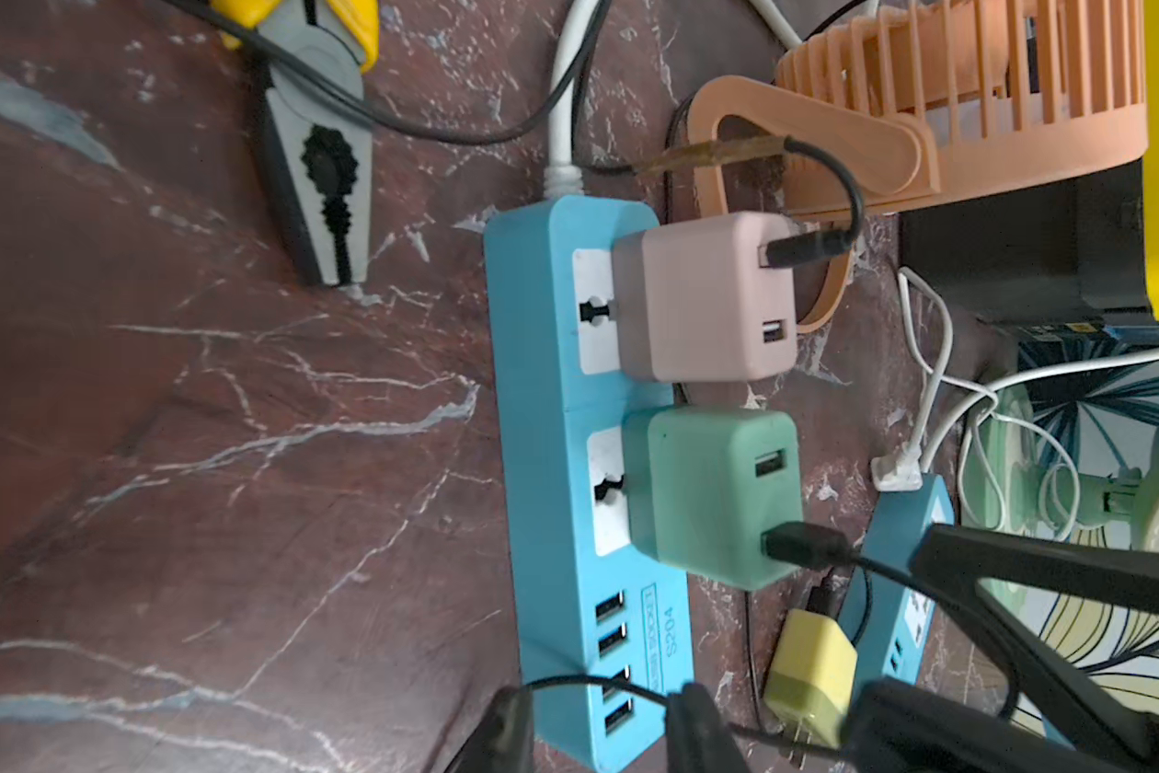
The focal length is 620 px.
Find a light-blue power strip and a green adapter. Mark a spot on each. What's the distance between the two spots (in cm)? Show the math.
Light-blue power strip: pixel (602, 611), depth ≈ 18.4 cm
Green adapter: pixel (713, 473), depth ≈ 15.8 cm
Gap in the image plane ≈ 5.1 cm
Depth gap = 18.4 − 15.8 = 2.6 cm
Total distance = √(gap in the image plane² + depth gap²) = √(5.1² + 2.6²) = 5.7 cm
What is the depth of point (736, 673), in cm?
28.3
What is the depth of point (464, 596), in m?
0.183
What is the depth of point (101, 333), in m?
0.124
